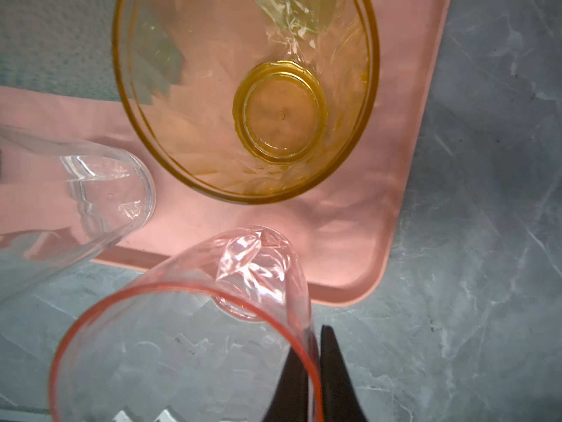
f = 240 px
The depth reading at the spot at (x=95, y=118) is 181 millimetres.
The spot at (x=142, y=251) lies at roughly 195 millimetres from the camera.
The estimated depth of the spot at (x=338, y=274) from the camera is 179 millimetres.
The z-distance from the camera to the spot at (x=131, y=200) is 189 millimetres.
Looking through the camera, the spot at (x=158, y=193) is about 186 millimetres away.
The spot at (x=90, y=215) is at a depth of 195 millimetres.
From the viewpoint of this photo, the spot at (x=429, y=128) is 155 millimetres away.
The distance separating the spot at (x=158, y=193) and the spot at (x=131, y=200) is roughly 20 millimetres.
